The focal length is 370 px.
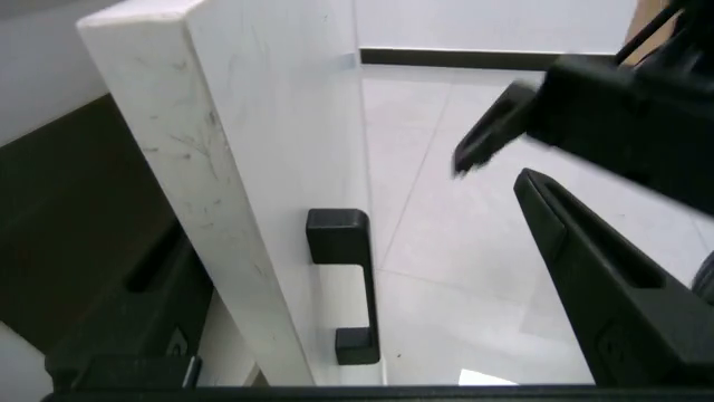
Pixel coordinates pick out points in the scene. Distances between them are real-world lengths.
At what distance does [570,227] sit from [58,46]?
0.733 ft

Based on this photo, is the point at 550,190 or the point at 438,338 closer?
the point at 550,190

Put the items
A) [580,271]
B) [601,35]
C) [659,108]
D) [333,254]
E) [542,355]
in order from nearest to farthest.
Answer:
1. [580,271]
2. [333,254]
3. [659,108]
4. [542,355]
5. [601,35]

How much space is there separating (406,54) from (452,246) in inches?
38.48

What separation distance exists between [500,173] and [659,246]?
1.394 feet

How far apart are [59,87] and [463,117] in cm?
129.0

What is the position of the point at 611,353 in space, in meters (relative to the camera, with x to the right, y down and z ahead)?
(0.059, 0.034, 0.084)

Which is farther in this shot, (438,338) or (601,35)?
(601,35)

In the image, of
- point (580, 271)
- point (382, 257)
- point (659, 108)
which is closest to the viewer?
point (580, 271)

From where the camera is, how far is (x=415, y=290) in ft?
2.915

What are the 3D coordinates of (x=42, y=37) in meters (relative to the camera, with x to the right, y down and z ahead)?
(-0.139, -0.075, 0.163)

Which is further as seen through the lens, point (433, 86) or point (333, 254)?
point (433, 86)

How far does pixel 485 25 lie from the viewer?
1.469 m

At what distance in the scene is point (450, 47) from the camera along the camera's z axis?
1539 mm

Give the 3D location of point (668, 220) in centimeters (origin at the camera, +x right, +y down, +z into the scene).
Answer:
(78.5, 3.9, 91.1)

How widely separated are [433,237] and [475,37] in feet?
3.251

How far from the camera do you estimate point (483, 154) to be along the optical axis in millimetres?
182

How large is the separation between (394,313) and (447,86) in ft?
3.230

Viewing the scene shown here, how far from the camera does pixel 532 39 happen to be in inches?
57.24

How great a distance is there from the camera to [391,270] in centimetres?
93.2

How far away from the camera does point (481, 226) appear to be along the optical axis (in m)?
0.966

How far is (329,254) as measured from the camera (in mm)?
125

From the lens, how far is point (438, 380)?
74.1 cm
